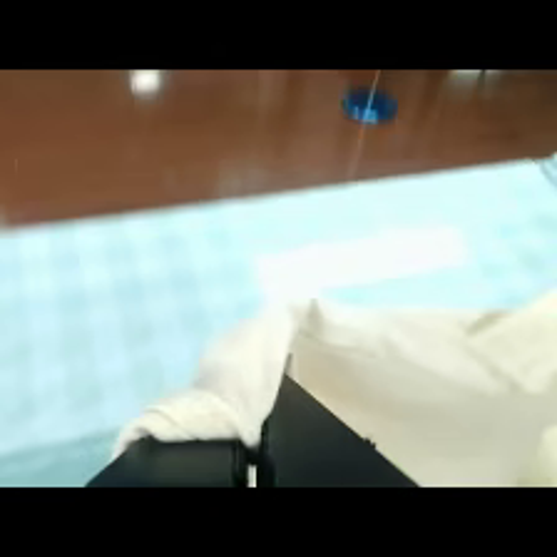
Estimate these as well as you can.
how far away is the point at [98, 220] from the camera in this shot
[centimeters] 90.5 cm
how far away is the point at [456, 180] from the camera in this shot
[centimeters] 105.2 cm
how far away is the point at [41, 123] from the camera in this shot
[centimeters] 104.7 cm
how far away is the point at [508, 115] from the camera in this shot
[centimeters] 119.8 cm
